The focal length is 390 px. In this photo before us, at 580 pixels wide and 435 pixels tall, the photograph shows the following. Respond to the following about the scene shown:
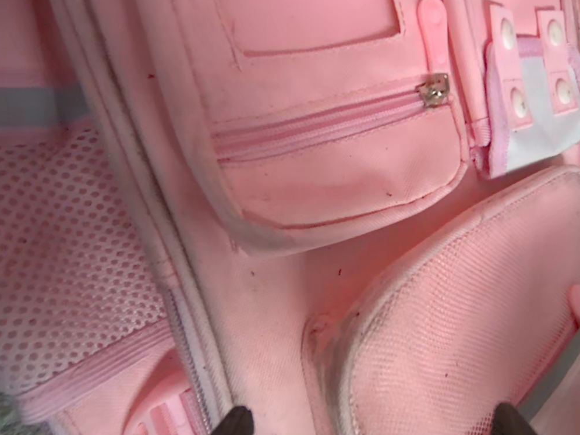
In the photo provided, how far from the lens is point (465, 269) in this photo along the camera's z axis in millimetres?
140

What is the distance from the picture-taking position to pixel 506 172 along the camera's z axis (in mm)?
164

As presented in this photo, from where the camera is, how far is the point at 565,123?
0.186 meters

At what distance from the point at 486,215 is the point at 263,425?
0.359 ft

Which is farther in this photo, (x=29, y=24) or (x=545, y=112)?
(x=545, y=112)

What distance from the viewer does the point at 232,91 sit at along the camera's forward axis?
11.9 cm

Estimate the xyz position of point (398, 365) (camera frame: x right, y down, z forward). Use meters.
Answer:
(0.034, 0.043, 0.119)

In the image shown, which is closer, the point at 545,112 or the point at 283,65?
the point at 283,65

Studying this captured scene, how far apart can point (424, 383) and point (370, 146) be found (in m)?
0.076

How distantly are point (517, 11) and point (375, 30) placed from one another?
0.299 feet

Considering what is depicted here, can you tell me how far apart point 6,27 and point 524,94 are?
0.193 metres

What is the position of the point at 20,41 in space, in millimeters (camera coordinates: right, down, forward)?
(-73, -46, 125)

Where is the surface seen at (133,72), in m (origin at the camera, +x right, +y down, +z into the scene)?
(-0.039, -0.036, 0.112)

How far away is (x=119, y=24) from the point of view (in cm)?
11.0

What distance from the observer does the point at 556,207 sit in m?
0.179

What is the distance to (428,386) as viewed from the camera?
0.123 metres

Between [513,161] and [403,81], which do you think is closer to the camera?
[403,81]

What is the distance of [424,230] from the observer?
143 millimetres

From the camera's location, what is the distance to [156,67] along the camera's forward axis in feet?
0.371

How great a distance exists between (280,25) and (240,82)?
0.077ft
